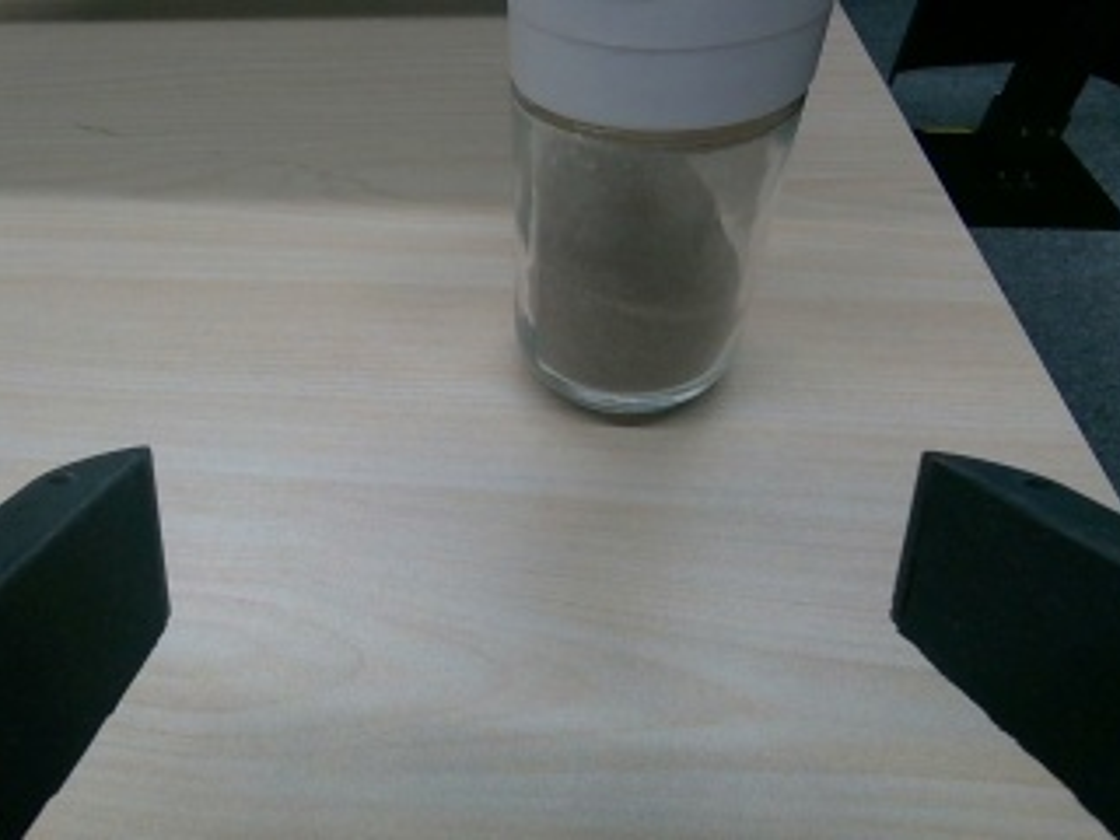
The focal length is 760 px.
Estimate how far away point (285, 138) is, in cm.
29.1
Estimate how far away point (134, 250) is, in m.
0.244
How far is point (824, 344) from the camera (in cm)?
19.3
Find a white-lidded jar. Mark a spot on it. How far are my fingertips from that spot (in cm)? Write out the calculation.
Where the fingertips would meet: pixel (517, 464), depth ≈ 11.2 cm
White-lidded jar: pixel (663, 82), depth ≈ 12.4 cm
Forward = object depth − fingertip depth = 12.4 − 11.2 = 1.2 cm
Right of the fingertips ≈ 2.5 cm
Down from the fingertips ≈ -6.2 cm
Total distance = √(forward² + right² + down²) = √(1.2² + 2.5² + (-6.2)²) = 6.8 cm
